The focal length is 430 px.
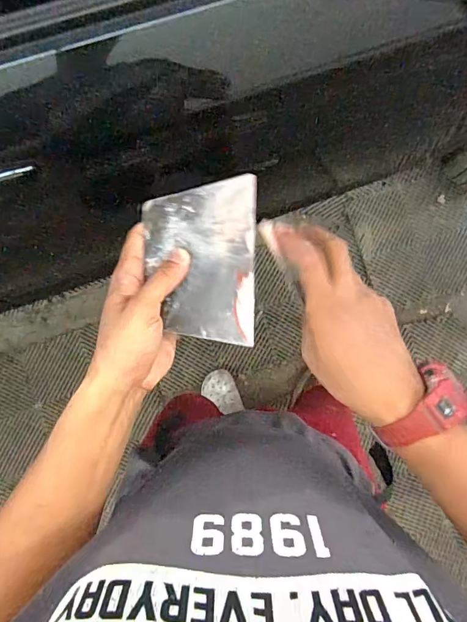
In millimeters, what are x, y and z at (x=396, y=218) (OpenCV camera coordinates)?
(555, -315, 1469)

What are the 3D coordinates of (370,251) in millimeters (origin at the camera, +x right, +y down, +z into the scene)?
(475, -207, 1500)

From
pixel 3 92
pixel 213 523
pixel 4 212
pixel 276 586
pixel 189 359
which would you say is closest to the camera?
pixel 276 586

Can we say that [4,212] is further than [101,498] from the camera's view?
Yes

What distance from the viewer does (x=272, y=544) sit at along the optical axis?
31.1 cm

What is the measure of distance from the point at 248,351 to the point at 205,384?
0.189m

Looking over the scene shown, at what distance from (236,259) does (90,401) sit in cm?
16.9

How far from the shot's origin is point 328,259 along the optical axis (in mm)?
371

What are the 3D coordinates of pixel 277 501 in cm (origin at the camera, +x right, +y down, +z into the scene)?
(3.7, 15.8, 35.7)

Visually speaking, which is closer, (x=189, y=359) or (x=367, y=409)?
(x=367, y=409)

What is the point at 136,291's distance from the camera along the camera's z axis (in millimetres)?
364

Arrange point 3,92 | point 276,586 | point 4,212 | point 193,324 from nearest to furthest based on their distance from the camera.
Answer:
1. point 276,586
2. point 193,324
3. point 3,92
4. point 4,212

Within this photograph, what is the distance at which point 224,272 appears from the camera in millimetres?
371

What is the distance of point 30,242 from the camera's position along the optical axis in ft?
3.699

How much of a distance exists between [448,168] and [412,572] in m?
1.283

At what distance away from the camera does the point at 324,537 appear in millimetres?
319

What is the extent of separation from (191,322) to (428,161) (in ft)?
4.127

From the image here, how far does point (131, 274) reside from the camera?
370 mm

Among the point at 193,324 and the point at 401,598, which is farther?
the point at 193,324

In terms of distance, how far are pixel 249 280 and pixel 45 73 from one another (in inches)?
28.86

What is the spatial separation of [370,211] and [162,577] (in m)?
1.388

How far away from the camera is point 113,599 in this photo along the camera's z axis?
0.261 metres

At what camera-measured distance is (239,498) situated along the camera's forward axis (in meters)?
0.361
